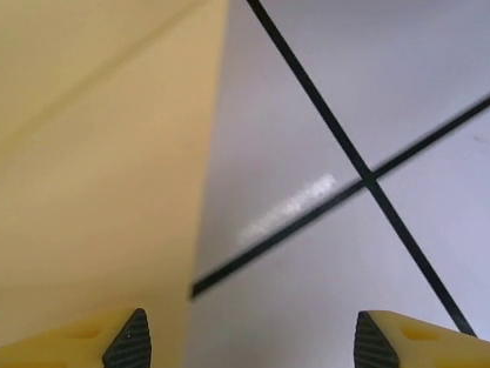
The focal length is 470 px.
In this image, the paper seen at (49, 113) sits on the gripper's left.
Ignoring sideways offset, the paper seen at (49, 113) is ahead of the fingertips along the approach axis by 6.3cm.
To line the gripper up with the paper seen at (49, 113) in its own frame, it must move 2.3cm up.
